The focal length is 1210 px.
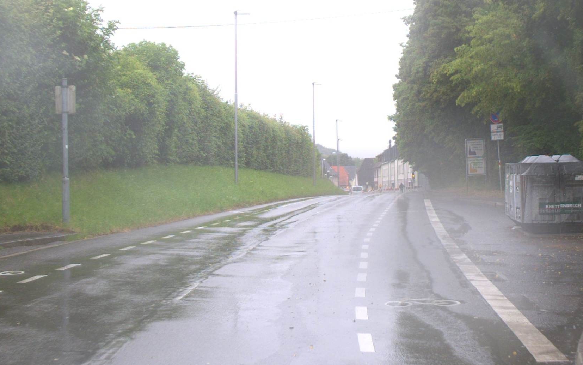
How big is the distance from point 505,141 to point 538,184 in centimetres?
2629

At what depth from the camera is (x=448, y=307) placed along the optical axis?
42.4ft

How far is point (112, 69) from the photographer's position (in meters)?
31.6

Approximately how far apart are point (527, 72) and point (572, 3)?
17585 millimetres

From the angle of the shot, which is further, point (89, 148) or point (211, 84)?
point (211, 84)

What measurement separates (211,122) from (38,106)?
77.6 feet

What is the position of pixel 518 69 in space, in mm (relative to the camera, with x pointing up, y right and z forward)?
(3696, 7470, 39657)

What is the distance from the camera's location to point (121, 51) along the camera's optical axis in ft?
114

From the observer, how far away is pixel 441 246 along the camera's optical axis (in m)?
21.9

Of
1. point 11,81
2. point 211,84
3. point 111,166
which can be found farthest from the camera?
point 211,84

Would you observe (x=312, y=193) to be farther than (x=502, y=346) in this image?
Yes

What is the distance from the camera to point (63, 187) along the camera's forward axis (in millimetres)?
29360

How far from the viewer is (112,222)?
2640cm

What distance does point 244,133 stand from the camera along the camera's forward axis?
62736mm

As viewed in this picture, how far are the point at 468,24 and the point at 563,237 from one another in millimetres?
27300

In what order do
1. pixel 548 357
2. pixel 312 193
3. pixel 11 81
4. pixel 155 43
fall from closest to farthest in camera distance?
pixel 548 357
pixel 11 81
pixel 155 43
pixel 312 193

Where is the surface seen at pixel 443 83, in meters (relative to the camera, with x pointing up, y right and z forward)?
(4.33, 6.70, 53.15)

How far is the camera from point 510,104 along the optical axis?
40.7 metres

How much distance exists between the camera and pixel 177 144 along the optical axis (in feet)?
144

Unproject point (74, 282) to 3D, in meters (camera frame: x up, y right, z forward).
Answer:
(-2.15, -4.69, 26.09)

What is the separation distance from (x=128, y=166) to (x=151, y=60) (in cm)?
342

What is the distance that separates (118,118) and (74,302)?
10127 millimetres

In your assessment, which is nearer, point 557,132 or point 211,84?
point 557,132
